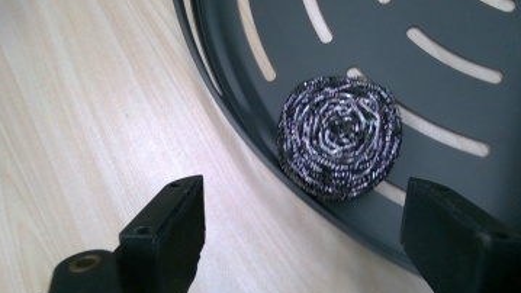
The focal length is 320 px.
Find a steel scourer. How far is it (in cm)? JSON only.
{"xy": [340, 137], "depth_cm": 14.0}
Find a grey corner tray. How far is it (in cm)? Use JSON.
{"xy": [472, 100], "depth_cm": 16.9}
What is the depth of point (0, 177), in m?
0.221
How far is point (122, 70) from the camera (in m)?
0.213
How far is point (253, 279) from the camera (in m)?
0.181
